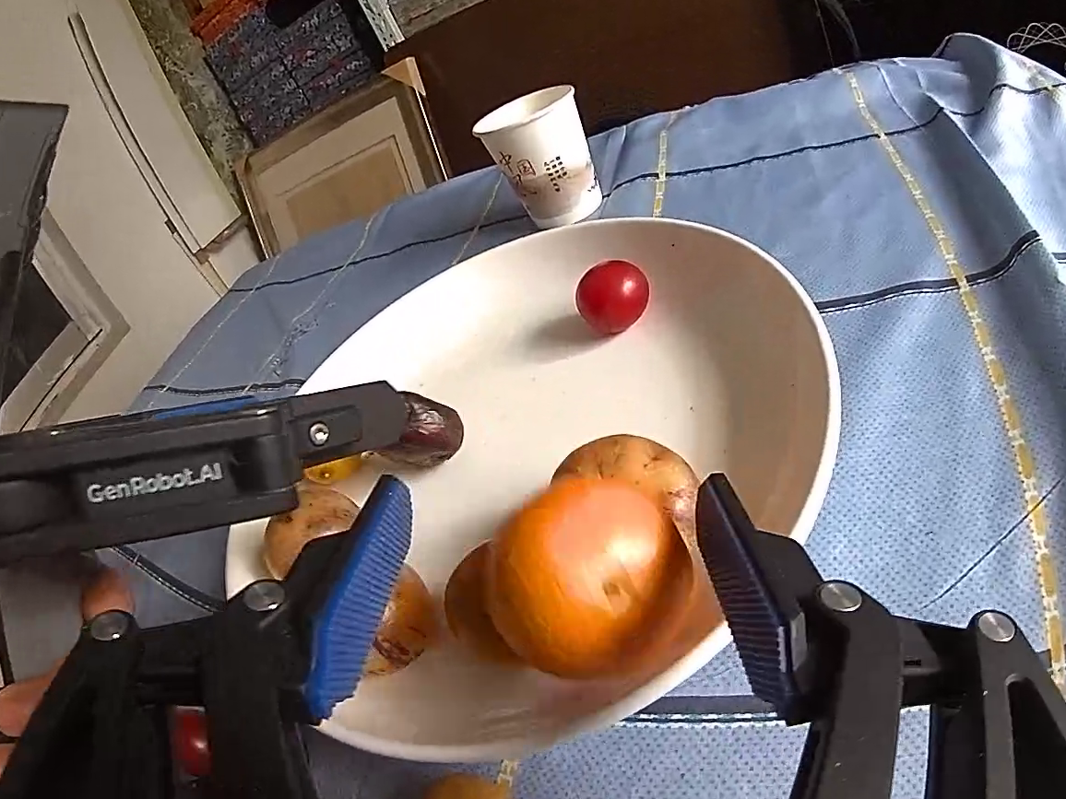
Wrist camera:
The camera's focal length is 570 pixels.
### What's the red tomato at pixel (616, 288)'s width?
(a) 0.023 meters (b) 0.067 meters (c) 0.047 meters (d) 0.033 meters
d

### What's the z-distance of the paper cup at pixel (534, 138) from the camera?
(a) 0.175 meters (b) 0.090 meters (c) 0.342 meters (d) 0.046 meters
c

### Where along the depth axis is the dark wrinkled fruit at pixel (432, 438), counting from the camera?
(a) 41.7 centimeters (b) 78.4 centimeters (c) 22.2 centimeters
c

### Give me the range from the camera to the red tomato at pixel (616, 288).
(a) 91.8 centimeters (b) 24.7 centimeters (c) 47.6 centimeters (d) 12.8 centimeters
b

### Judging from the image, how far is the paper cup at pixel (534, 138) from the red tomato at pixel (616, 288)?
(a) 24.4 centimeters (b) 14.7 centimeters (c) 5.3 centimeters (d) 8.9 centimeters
b

